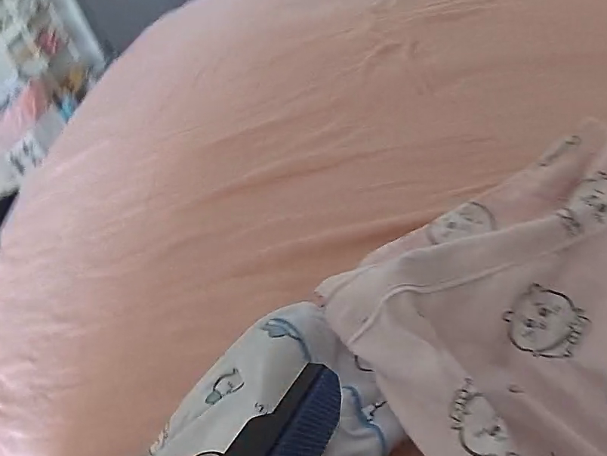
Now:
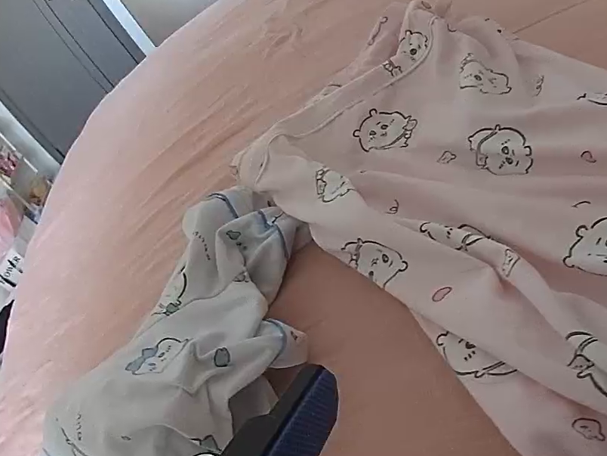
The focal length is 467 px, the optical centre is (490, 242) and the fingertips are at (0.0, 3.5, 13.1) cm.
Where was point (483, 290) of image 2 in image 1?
out of view
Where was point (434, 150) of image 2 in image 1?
out of view
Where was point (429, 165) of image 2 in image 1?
[599, 409]
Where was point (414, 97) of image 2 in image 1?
[591, 280]
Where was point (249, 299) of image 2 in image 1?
out of view
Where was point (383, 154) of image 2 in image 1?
[540, 366]
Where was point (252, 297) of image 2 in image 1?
out of view
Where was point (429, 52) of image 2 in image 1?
out of view
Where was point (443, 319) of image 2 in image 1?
out of view
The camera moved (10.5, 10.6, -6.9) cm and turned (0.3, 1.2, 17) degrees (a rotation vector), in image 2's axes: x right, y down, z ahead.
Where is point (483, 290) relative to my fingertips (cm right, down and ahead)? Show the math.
Same point in image 1: out of view, so can't triangulate
Estimated depth: about 19.7 cm
Right of the camera = (x - centre x) * depth / focal length = (483 - 490) * 19.7 / 467 = -0.3 cm
Down from the camera = (y - centre y) * depth / focal length = (290 - 242) * 19.7 / 467 = 2.0 cm
Offset = (right, down, depth) - fingertips = (-0.3, 2.0, 19.7) - (0.0, 3.5, 13.1) = (-0.3, -1.5, 6.6) cm
Would closing now pinch that exact spot? no
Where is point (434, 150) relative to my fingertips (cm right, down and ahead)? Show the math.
Same point in image 1: out of view, so can't triangulate
Estimated depth: about 27.8 cm
Right of the camera = (x - centre x) * depth / focal length = (434 - 490) * 27.8 / 467 = -3.3 cm
Down from the camera = (y - centre y) * depth / focal length = (150 - 242) * 27.8 / 467 = -5.5 cm
Offset = (right, down, depth) - fingertips = (-3.3, -5.5, 27.8) - (0.0, 3.5, 13.1) = (-3.3, -9.0, 14.7) cm
Would closing now pinch that exact spot? no
